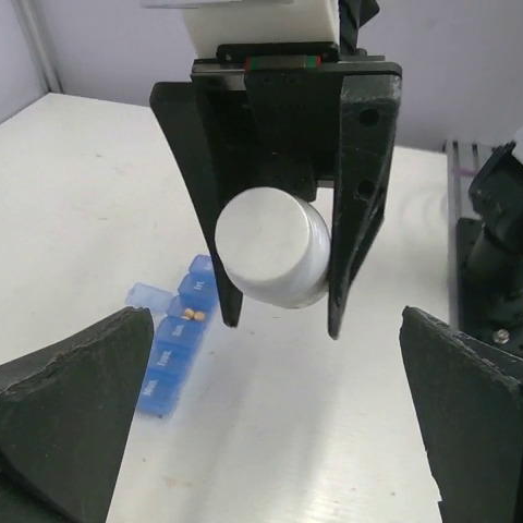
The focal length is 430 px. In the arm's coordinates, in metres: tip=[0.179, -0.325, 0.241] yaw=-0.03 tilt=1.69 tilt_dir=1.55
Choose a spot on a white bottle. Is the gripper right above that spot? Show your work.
White bottle: at (272, 248)
Where the gripper would land: (269, 517)
Offset right in the picture ≈ -0.001 m
Offset up in the picture ≈ 0.030 m
Picture right, in the arm's axes = (cos(yaw), sin(yaw)) = (cos(-0.03), sin(-0.03)) = (1.000, -0.030)
Picture up, in the arm's axes = (-sin(yaw), cos(yaw)) = (0.030, 1.000)
Move = offset right * picture right + offset up * picture up = -0.001 * (1.000, -0.030) + 0.030 * (0.030, 1.000) = (0.000, 0.030) m
New position = tip + move = (0.179, -0.325) + (0.000, 0.030) = (0.179, -0.295) m
Length of the move = sqrt(0.000^2 + 0.030^2) = 0.030 m
Lined up (within 0.02 m)? 0.030 >= 0.02, so no
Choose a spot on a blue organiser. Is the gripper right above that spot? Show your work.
Blue organiser: at (173, 350)
Where the gripper would land: (269, 517)
Offset right in the picture ≈ -0.086 m
Offset up in the picture ≈ 0.121 m
Picture right, in the arm's axes = (cos(yaw), sin(yaw)) = (cos(-0.03), sin(-0.03)) = (1.000, -0.030)
Picture up, in the arm's axes = (-sin(yaw), cos(yaw)) = (0.030, 1.000)
Move = offset right * picture right + offset up * picture up = -0.086 * (1.000, -0.030) + 0.121 * (0.030, 1.000) = (-0.082, 0.124) m
New position = tip + move = (0.179, -0.325) + (-0.082, 0.124) = (0.097, -0.201) m
Length of the move = sqrt((-0.082)^2 + 0.124^2) = 0.149 m
Lined up (within 0.02 m)? 0.149 >= 0.02, so no
